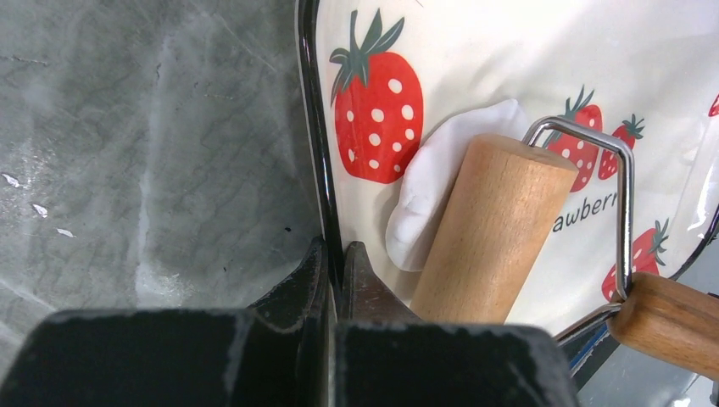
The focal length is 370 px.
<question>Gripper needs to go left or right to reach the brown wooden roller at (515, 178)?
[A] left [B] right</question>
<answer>[B]</answer>
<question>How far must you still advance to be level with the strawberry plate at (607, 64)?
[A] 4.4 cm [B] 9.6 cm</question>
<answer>[B]</answer>
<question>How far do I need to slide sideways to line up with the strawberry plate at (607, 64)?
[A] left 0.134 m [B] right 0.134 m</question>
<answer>[B]</answer>
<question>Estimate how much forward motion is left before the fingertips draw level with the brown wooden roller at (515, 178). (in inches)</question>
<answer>0.3 in</answer>
